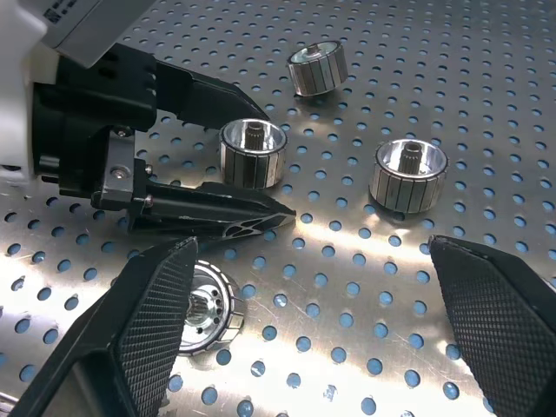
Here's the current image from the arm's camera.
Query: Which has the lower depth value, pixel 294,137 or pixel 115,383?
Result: pixel 115,383
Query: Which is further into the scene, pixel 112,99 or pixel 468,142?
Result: pixel 468,142
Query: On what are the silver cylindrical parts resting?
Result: On a perforated metal surface.
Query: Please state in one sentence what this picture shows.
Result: A robotic gripper reaches among several shiny, ribbed metal cylindrical parts on a perforated metal surface.
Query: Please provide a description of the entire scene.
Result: Four silver cylindrical parts with ribbed sides rest on a metallic surface covered with a grid of holes. A black gripper attached to a white and grey arm enters from the left, with its fingers close to one of the parts. Two dark, textured gripper pads are visible in the foreground, and bright light reflects off the surface.
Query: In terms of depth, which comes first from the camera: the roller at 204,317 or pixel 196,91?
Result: the roller at 204,317
